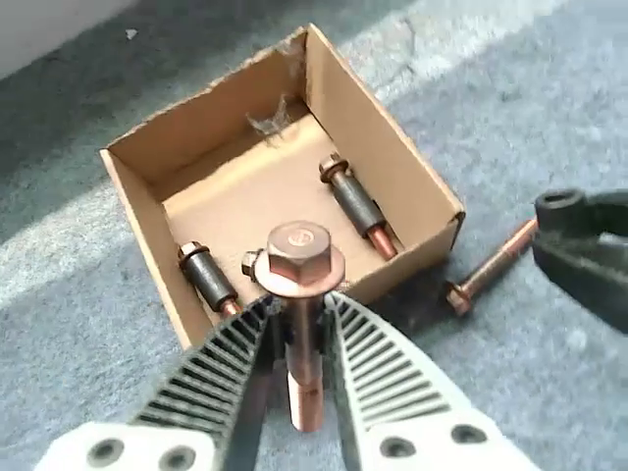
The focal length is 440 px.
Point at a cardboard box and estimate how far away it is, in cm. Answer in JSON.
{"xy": [219, 169], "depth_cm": 30.4}
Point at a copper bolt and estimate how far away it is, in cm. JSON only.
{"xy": [461, 293], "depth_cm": 23.4}
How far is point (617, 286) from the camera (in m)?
0.14
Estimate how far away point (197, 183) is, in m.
0.30
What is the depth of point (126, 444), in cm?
7.4
